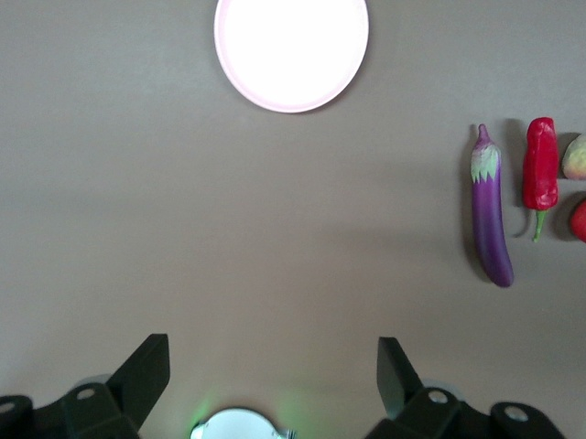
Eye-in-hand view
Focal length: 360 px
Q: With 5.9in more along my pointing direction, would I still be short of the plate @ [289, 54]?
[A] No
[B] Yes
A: [B]
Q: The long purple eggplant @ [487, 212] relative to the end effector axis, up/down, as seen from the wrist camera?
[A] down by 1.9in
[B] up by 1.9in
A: [B]
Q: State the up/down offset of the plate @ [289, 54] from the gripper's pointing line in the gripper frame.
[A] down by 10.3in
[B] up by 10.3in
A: [B]
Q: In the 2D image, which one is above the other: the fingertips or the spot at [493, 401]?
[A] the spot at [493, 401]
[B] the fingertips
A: [B]
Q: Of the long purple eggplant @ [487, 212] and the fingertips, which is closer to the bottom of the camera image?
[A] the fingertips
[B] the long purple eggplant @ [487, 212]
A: [A]
